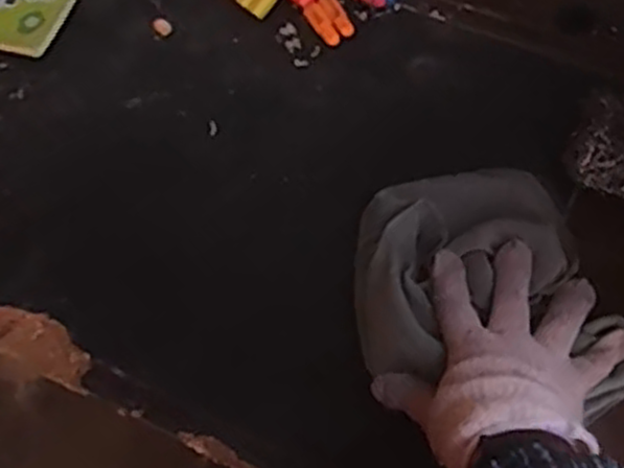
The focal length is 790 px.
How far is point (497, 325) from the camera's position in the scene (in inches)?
20.01

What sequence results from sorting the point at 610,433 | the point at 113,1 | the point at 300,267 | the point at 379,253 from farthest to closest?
the point at 113,1, the point at 300,267, the point at 379,253, the point at 610,433

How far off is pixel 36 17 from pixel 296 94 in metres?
0.242

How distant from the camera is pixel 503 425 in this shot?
43.0cm

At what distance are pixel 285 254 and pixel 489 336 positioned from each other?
8.73 inches

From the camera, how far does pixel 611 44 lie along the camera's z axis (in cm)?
61.3

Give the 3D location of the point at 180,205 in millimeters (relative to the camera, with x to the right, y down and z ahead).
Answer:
(-101, -23, 683)

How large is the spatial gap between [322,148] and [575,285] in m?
0.243

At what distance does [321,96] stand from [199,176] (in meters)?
0.119

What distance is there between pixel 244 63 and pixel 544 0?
0.851 feet

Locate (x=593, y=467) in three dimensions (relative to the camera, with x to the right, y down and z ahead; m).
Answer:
(0.135, 0.113, 0.362)

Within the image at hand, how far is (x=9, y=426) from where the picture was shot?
138.0 cm

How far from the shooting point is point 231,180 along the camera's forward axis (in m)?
0.679

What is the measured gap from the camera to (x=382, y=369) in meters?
0.537

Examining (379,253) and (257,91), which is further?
(257,91)

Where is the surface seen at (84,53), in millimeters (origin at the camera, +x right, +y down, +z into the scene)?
(-186, -153, 734)

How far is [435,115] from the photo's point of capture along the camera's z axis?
25.40 inches

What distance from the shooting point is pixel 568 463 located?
1.188 feet

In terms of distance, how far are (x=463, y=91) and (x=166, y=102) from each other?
248 mm

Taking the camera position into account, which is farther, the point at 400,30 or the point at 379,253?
the point at 400,30

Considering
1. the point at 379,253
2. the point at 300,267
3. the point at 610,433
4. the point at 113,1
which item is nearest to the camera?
the point at 610,433

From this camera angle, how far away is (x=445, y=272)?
21.44 inches

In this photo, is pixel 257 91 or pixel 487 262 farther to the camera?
pixel 257 91
